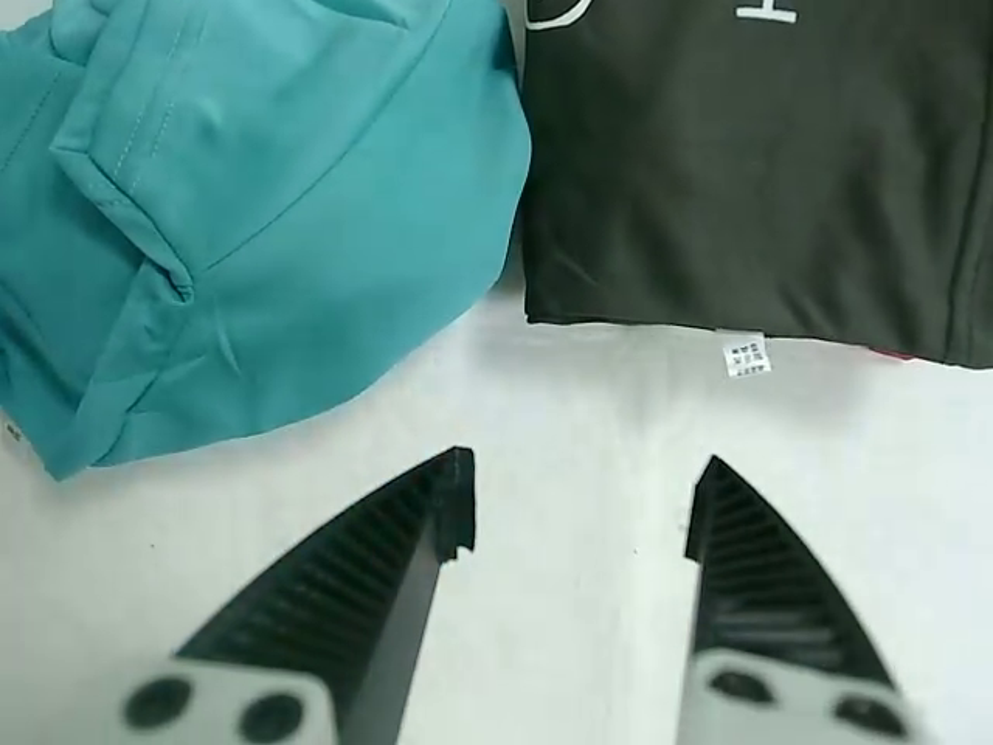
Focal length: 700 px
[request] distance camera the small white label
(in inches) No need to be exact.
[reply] about 9 in
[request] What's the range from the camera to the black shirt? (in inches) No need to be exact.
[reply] about 9 in
